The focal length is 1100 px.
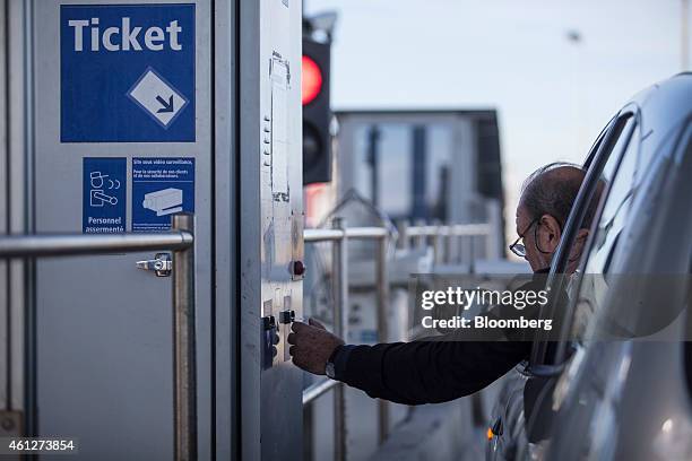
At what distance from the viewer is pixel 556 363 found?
2357 mm

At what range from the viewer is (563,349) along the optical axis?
7.68 ft

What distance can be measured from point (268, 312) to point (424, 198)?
15.5 metres

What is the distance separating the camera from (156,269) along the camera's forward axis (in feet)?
10.3

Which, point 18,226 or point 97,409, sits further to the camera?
point 97,409

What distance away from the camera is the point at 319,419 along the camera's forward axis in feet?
21.8

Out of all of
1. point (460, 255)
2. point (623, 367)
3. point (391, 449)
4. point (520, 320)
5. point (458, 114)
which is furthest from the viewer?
point (458, 114)

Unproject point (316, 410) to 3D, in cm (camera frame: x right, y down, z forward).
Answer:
(-18, 107, 655)

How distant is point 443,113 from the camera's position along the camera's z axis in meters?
17.4

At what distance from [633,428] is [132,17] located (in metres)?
1.92

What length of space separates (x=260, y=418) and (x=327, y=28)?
17.4ft

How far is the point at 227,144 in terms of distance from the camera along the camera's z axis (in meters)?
3.11

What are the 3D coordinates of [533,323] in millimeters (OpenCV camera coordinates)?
(488, 243, 2877)

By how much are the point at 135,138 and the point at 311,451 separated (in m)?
3.59

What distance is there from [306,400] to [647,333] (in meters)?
2.35

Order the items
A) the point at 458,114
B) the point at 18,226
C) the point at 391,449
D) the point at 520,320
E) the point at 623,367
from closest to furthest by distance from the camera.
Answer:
the point at 623,367
the point at 18,226
the point at 520,320
the point at 391,449
the point at 458,114

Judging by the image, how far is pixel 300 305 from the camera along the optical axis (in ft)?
11.9

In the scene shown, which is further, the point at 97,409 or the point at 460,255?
the point at 460,255

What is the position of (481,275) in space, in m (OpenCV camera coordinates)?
(0.94, 0.31, 7.66)

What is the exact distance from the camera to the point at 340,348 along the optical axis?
3.22 meters

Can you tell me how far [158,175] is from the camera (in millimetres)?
3133

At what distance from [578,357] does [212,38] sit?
1.52m

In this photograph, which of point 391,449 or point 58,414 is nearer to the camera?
point 58,414
